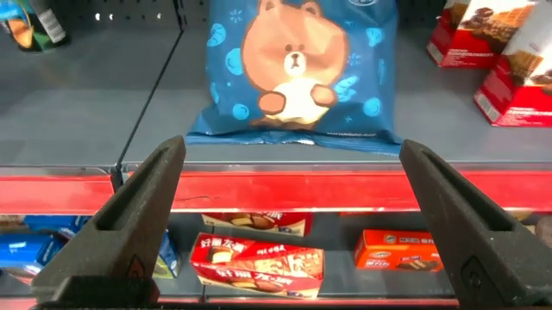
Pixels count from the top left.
Roughly how far is the spot at column 256, row 194 from the blue bear-print snack bag near column 297, row 69 in the actual scene?
Answer: Around 4.1 in.
Depth estimate for the spot at column 153, row 134, please.
Answer: 10.3 in.
In three-dimensional space, how far apart are the spot at column 97, row 76 and the spot at column 153, row 134?
Answer: About 5.4 in, straight-line.
The blue bear-print snack bag near column 297, row 69 and the spot at column 457, row 129: which of them is farther from the lens?
Answer: The spot at column 457, row 129 is the farther one.
I'd like the distance from the camera to the spot at column 256, row 194.
Answer: Depth: 9.3 in.
what depth is the spot at column 211, row 152 at
Answer: About 9.5 in.
